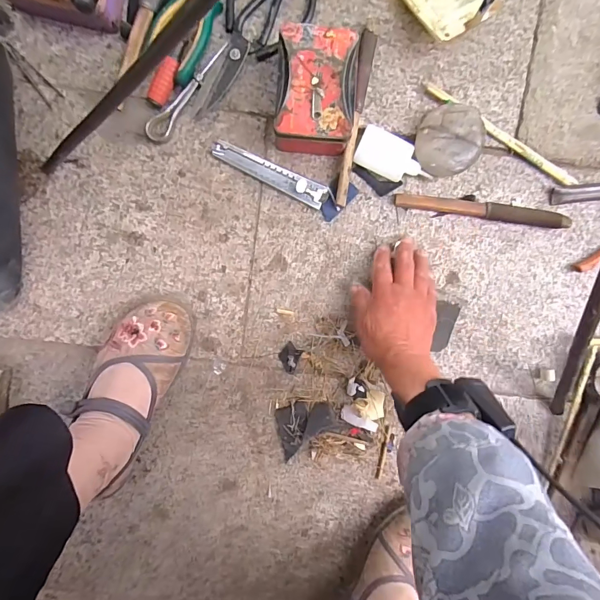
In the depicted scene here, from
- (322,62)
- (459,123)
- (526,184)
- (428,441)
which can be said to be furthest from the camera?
(526,184)

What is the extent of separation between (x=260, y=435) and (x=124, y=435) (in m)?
0.158

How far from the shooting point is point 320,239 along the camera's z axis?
1.518ft

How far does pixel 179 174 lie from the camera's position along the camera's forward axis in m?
0.452

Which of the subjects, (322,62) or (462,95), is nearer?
(322,62)

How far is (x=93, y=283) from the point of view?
458mm

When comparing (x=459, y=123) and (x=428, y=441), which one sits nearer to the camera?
(x=428, y=441)

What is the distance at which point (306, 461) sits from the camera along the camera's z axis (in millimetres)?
472

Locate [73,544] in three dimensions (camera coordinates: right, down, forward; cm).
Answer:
(-28.1, 30.3, 46.6)

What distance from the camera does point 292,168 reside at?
45.4cm

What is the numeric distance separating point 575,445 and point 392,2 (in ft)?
1.912

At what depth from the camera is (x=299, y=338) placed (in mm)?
468

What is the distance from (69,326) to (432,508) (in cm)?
44.1

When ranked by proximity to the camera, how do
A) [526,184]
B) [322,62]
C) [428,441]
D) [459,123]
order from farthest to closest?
[526,184], [459,123], [322,62], [428,441]

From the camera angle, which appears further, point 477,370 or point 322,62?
point 477,370

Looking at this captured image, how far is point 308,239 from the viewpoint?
0.462 m

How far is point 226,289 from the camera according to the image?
462 mm

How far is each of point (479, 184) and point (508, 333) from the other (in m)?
0.192

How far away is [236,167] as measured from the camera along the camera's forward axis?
0.445 m

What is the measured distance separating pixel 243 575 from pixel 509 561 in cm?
37.8

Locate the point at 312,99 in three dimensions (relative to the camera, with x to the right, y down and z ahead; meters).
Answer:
(0.013, -0.206, 0.385)

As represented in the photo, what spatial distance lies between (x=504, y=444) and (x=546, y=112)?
0.407m

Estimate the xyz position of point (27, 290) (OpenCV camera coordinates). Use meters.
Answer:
(-0.332, -0.012, 0.458)
